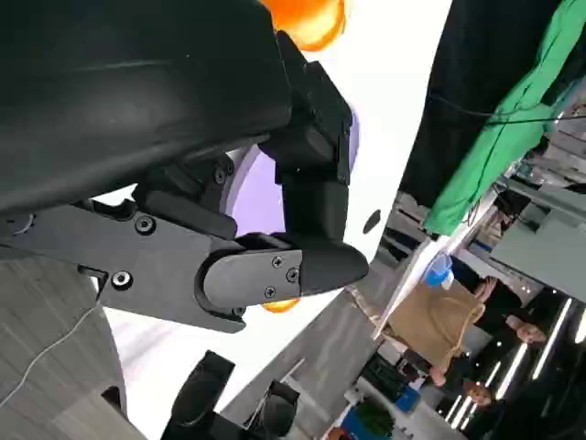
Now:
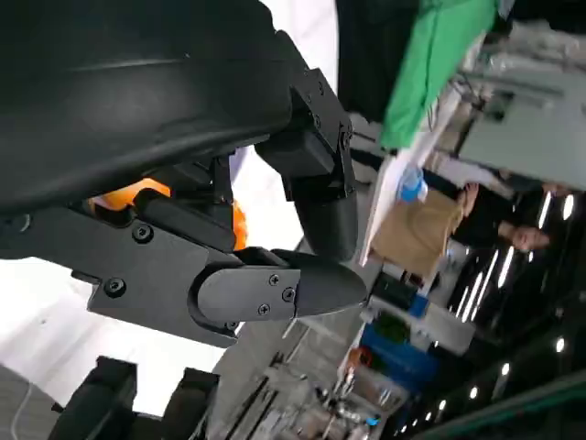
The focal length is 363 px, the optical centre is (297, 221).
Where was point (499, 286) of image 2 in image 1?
[499, 397]
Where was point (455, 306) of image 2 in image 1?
[444, 412]
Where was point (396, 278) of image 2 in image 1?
[390, 363]
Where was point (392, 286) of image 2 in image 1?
[384, 371]
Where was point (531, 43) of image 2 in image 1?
[563, 166]
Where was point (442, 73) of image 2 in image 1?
[491, 177]
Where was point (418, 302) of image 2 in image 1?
[408, 395]
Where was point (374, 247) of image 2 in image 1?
[389, 323]
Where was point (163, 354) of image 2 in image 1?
hidden
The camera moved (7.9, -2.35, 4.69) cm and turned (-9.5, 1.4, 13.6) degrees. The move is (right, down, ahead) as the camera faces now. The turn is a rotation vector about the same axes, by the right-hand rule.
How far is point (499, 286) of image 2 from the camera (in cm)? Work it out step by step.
Match in image 1: (499, 397)
Lens distortion: small
With the camera's turn undone = (499, 397) rotated by (9.5, -1.4, -13.6) degrees = (504, 280)
Shift in y = 280 − 286 = -6 px, too small to triangulate
Depth by eye ≈ 484.6 cm
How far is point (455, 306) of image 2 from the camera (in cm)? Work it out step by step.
Match in image 1: (444, 412)
Lens distortion: small
With the camera's turn undone = (444, 412) rotated by (9.5, -1.4, -13.6) degrees = (456, 305)
Shift in x = 456 − 455 = 1 px, too small to triangulate
Depth by eye ≈ 515.2 cm
